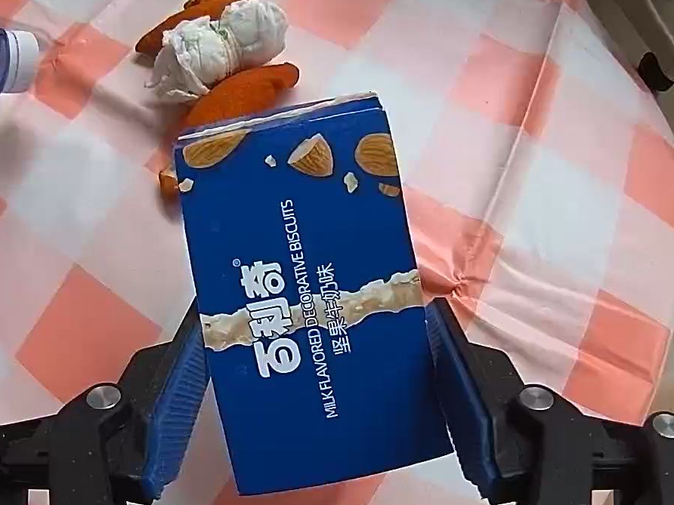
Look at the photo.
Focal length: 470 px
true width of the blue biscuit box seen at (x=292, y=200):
5.5 cm
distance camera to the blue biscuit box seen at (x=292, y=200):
11.8 cm
